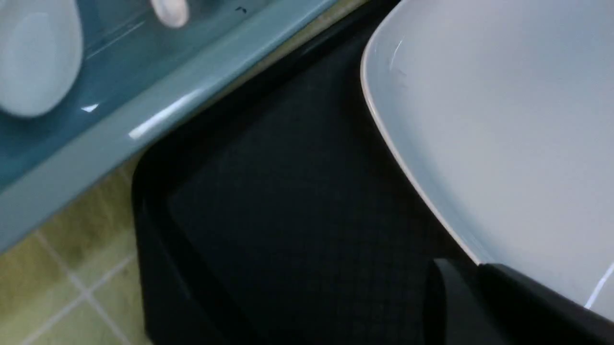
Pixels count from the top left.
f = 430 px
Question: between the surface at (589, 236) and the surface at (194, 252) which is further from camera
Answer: Probably the surface at (589, 236).

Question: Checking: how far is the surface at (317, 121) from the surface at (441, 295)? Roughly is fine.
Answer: 17 centimeters

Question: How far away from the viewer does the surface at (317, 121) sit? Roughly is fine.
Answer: 26 centimeters.

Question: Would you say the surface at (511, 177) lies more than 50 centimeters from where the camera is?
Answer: Nope

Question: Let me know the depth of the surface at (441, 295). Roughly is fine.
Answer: The depth is 10 centimeters.

